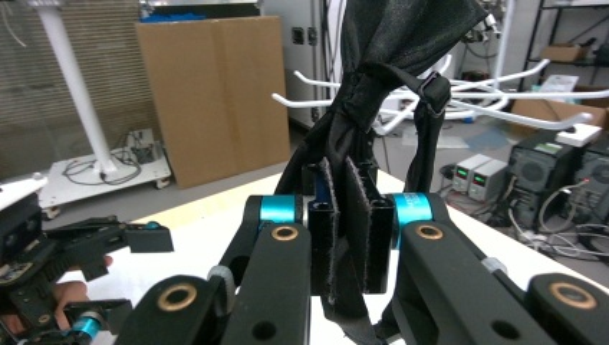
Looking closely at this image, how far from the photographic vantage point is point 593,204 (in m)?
1.311

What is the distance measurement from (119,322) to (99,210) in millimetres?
1836

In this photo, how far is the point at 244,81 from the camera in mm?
1799

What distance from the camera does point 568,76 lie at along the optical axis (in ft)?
6.907

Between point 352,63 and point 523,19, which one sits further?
point 523,19

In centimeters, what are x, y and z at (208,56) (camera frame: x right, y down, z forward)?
(-50.7, -61.4, 165.9)

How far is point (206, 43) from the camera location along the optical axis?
1628mm

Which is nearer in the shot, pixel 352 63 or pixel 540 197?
pixel 352 63

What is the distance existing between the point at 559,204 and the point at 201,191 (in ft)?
5.941

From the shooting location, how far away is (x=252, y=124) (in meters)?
1.921

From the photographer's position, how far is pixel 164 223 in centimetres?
47.9

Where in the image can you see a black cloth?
(388, 65)

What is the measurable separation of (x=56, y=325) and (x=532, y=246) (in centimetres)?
154.5

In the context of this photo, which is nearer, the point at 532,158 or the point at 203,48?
the point at 532,158

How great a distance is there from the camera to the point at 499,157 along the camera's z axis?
208.9cm

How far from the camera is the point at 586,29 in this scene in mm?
2460

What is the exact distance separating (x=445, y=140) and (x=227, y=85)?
1675mm

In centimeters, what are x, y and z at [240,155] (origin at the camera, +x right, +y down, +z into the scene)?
(-40.0, -10.1, 197.0)
